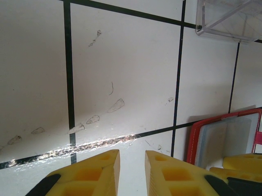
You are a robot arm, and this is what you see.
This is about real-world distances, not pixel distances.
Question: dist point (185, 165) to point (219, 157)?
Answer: About 17.2 cm.

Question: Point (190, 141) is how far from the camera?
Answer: About 17.6 cm.

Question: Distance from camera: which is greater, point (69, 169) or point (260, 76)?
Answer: Point (260, 76).

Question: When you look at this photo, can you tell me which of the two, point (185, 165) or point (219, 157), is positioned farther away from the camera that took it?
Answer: Point (219, 157).

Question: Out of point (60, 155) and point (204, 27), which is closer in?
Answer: Point (60, 155).

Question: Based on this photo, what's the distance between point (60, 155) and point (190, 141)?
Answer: About 13.1 cm.

